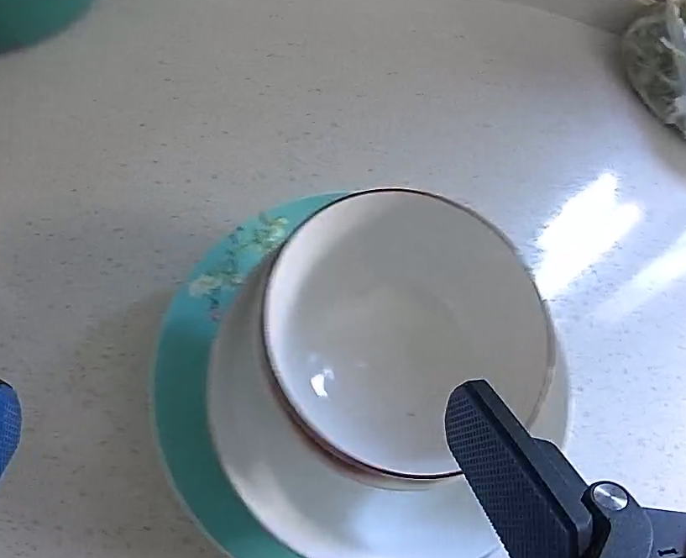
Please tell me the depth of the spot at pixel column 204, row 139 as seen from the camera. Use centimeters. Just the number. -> 32.9
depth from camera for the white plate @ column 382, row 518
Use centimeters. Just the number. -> 18.1
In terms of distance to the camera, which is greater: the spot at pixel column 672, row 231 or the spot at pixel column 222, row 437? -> spot at pixel column 672, row 231
